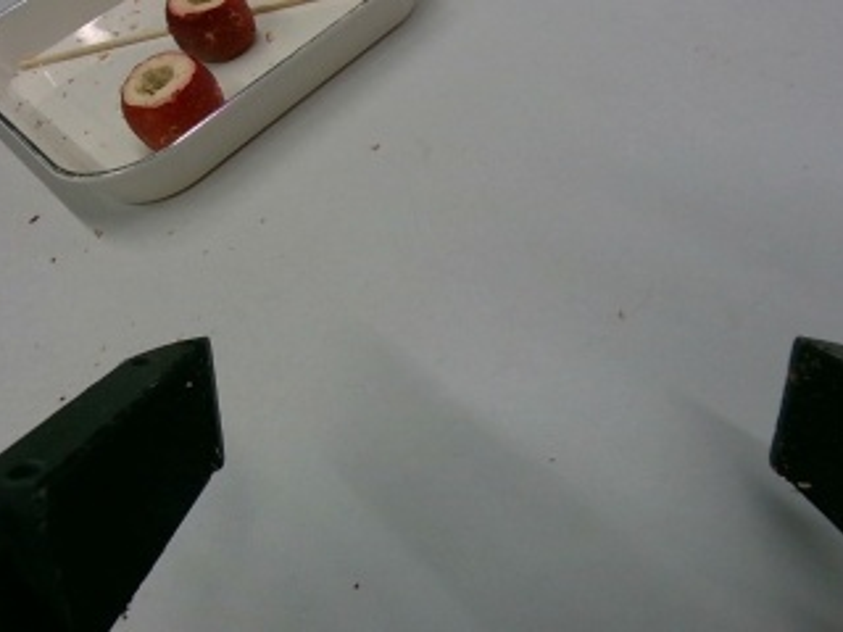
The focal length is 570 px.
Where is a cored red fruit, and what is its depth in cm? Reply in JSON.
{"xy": [169, 90], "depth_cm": 16.9}
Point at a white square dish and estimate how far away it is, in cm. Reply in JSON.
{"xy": [54, 101], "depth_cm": 21.9}
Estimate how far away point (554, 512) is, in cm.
10.6
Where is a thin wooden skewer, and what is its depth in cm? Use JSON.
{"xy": [40, 59], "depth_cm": 24.0}
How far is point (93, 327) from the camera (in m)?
0.154
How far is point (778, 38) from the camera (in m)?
0.165
